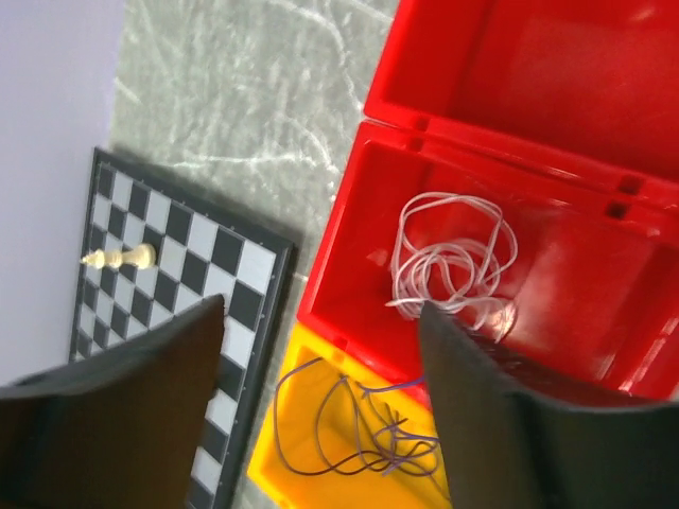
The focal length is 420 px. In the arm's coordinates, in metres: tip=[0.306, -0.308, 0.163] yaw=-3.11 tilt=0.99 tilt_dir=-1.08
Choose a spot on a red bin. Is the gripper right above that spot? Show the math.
Red bin: pixel (552, 117)
Spot straight below the gripper: (455, 280)
Offset right in the picture ≈ 0.055 m
Offset up in the picture ≈ 0.094 m
Picture right, in the arm's axes = (cos(yaw), sin(yaw)) = (cos(-3.11), sin(-3.11)) = (-1.000, -0.032)
Picture up, in the arm's axes = (-sin(yaw), cos(yaw)) = (0.032, -1.000)
Move = offset right * picture right + offset up * picture up = 0.055 * (-1.000, -0.032) + 0.094 * (0.032, -1.000) = (-0.052, -0.096) m
New position = tip + move = (0.306, -0.308) + (-0.052, -0.096) = (0.254, -0.404) m
Length of the move = sqrt((-0.052)^2 + (-0.096)^2) = 0.109 m
Lined up (within 0.02 m)? 0.109 >= 0.02, so no
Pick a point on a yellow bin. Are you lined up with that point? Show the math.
Yellow bin: pixel (278, 472)
Spot straight below the gripper: (455, 280)
Offset right in the picture ≈ -0.095 m
Offset up in the picture ≈ -0.129 m
Picture right, in the arm's axes = (cos(yaw), sin(yaw)) = (cos(-3.11), sin(-3.11)) = (-1.000, -0.032)
Picture up, in the arm's axes = (-sin(yaw), cos(yaw)) = (0.032, -1.000)
Move = offset right * picture right + offset up * picture up = -0.095 * (-1.000, -0.032) + (-0.129) * (0.032, -1.000) = (0.091, 0.132) m
New position = tip + move = (0.306, -0.308) + (0.091, 0.132) = (0.397, -0.176) m
Length of the move = sqrt(0.091^2 + 0.132^2) = 0.160 m
Lined up (within 0.02 m)? 0.160 >= 0.02, so no
